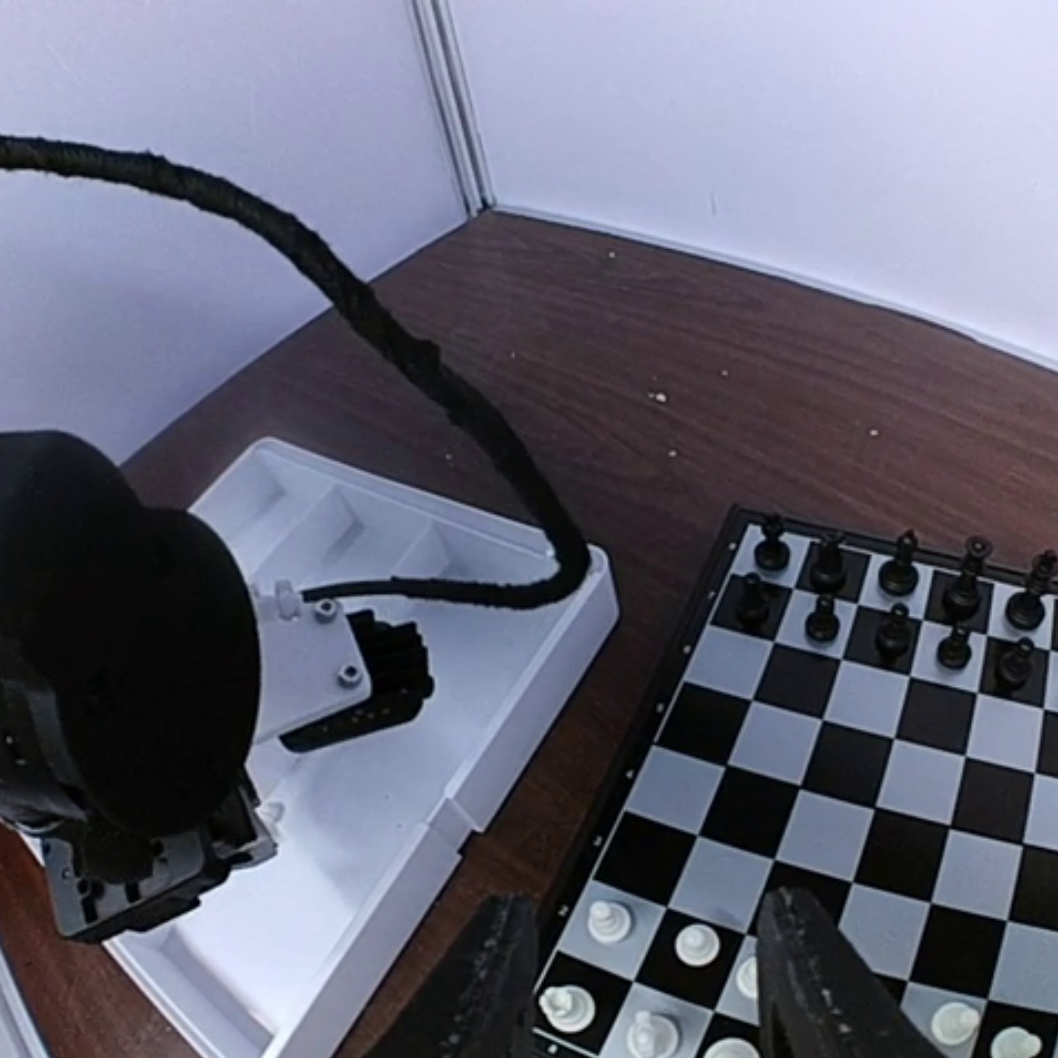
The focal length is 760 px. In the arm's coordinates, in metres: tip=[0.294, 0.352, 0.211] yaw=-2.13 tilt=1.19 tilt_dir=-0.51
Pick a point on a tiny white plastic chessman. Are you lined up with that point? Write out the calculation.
Tiny white plastic chessman: at (655, 1036)
Going straight down, the gripper lands at: (715, 1041)
Offset right in the image ≈ -0.020 m
Offset up in the image ≈ 0.002 m
Image right, in the arm's axes = (cos(yaw), sin(yaw)) = (cos(-2.13), sin(-2.13)) = (-0.531, -0.848)
Image up, in the arm's axes = (-sin(yaw), cos(yaw)) = (0.848, -0.531)
Move = offset right * image right + offset up * image up = -0.020 * (-0.531, -0.848) + 0.002 * (0.848, -0.531) = (0.012, 0.016) m
Goal = tip + move = (0.294, 0.352) + (0.012, 0.016) = (0.306, 0.368) m
Length of the move = sqrt(0.012^2 + 0.016^2) = 0.02000 m
Lined up (within 0.02 m)? 0.02000 >= 0.02, so no
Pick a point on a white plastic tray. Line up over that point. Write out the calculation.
White plastic tray: at (265, 974)
Going straight down, the gripper lands at: (715, 1041)
Offset right in the image ≈ -0.191 m
Offset up in the image ≈ 0.019 m
Image right, in the arm's axes = (cos(yaw), sin(yaw)) = (cos(-2.13), sin(-2.13)) = (-0.531, -0.848)
Image up, in the arm's axes = (-sin(yaw), cos(yaw)) = (0.848, -0.531)
Move = offset right * image right + offset up * image up = -0.191 * (-0.531, -0.848) + 0.019 * (0.848, -0.531) = (0.118, 0.152) m
Goal = tip + move = (0.294, 0.352) + (0.118, 0.152) = (0.412, 0.504) m
Length of the move = sqrt(0.118^2 + 0.152^2) = 0.192 m
Lined up to begin with (within 0.02 m)? 0.192 >= 0.02, so no
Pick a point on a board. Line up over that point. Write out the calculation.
Board: at (1025, 852)
Going straight down, the gripper lands at: (715, 1041)
Offset right in the image ≈ 0.127 m
Offset up in the image ≈ 0.056 m
Image right, in the arm's axes = (cos(yaw), sin(yaw)) = (cos(-2.13), sin(-2.13)) = (-0.531, -0.848)
Image up, in the arm's axes = (-sin(yaw), cos(yaw)) = (0.848, -0.531)
Move = offset right * image right + offset up * image up = 0.127 * (-0.531, -0.848) + 0.056 * (0.848, -0.531) = (-0.020, -0.137) m
Goal = tip + move = (0.294, 0.352) + (-0.020, -0.137) = (0.274, 0.215) m
Length of the move = sqrt((-0.020)^2 + (-0.137)^2) = 0.138 m
Lined up to begin with (within 0.02 m)? 0.138 >= 0.02, so no
